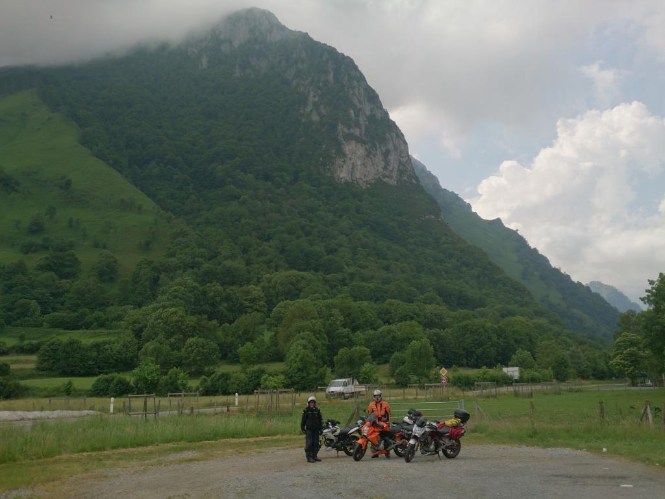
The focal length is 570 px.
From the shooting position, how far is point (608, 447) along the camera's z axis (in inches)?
625

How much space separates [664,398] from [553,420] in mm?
23144

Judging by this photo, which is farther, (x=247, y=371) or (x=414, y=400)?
(x=247, y=371)

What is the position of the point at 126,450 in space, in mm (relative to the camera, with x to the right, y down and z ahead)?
(-6693, 6545, 18703)

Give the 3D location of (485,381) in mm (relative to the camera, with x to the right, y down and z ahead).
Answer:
(19705, 16944, 74000)

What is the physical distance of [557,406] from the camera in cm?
3716

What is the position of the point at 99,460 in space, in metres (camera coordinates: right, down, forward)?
(-6.56, 5.92, 16.14)

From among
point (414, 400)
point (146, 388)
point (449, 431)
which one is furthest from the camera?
point (146, 388)

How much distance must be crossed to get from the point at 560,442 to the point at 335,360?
204 feet

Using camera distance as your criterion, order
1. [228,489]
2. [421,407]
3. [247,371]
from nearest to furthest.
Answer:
[228,489], [421,407], [247,371]

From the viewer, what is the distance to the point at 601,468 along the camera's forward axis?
12.7 m

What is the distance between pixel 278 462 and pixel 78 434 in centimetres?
813

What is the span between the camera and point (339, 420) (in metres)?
29.1

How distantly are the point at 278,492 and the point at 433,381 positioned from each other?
63244 millimetres

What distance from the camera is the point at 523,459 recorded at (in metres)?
14.6

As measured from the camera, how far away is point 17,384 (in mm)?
59750

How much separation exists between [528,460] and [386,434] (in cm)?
373

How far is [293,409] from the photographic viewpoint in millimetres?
32875

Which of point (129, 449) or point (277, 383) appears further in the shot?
point (277, 383)

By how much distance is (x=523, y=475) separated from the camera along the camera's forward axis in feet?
39.5

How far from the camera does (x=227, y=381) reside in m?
61.0

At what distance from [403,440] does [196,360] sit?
65.9m

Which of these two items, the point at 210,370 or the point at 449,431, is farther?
the point at 210,370
